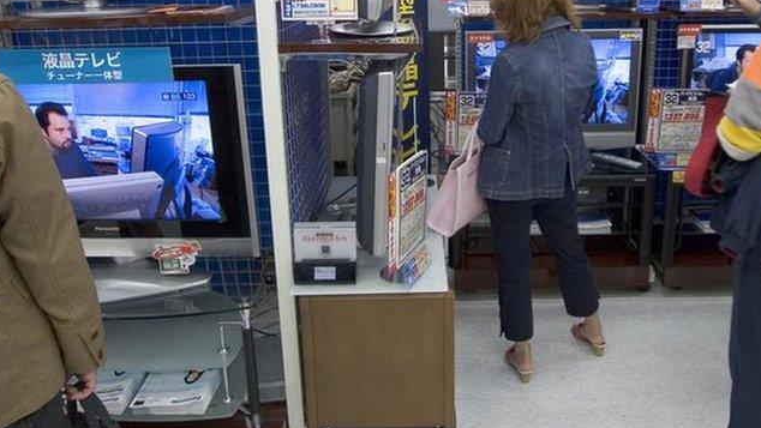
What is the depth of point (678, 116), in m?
2.768
